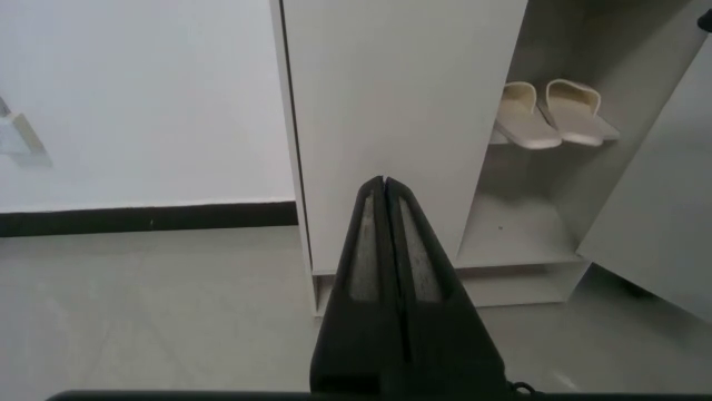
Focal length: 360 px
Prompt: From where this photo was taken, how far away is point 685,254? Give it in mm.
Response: It's about 535 mm away.

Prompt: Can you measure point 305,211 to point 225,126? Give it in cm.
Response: Roughly 33.5 cm in a straight line.

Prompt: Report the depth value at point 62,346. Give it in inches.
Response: 27.4 in.

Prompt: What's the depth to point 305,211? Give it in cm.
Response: Its depth is about 52.2 cm.

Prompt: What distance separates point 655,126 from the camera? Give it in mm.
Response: About 484 mm.

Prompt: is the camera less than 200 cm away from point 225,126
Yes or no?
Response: Yes.

